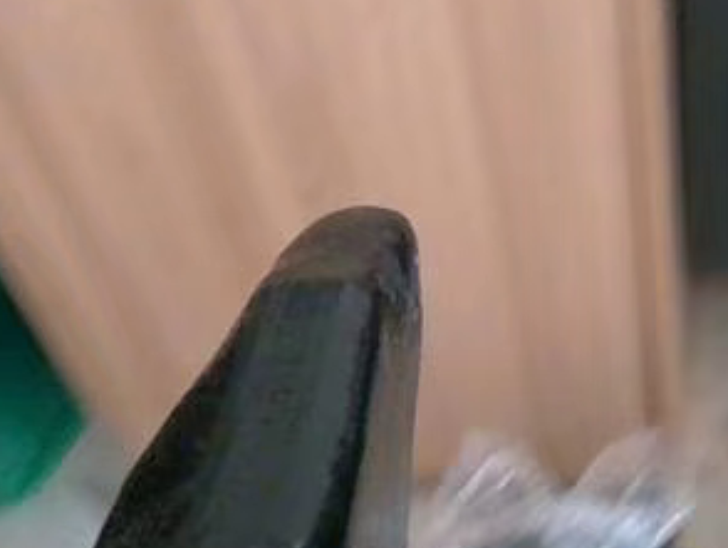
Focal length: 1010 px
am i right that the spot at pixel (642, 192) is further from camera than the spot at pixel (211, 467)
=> yes
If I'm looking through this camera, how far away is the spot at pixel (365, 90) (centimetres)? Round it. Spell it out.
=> seventy-one centimetres
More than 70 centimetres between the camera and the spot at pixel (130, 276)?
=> yes
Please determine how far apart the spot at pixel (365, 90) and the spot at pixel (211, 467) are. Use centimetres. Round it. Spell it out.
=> sixty-six centimetres
